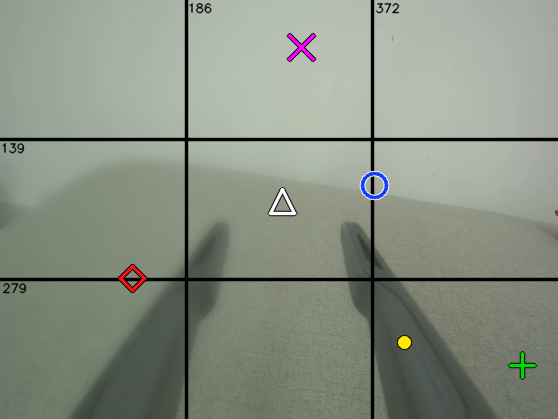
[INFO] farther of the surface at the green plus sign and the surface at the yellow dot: the surface at the green plus sign
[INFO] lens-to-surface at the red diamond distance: 24.7 cm
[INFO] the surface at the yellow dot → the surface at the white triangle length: 32.5 cm
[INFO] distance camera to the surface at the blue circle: 63.6 cm
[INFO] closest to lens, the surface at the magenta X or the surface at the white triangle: the surface at the white triangle
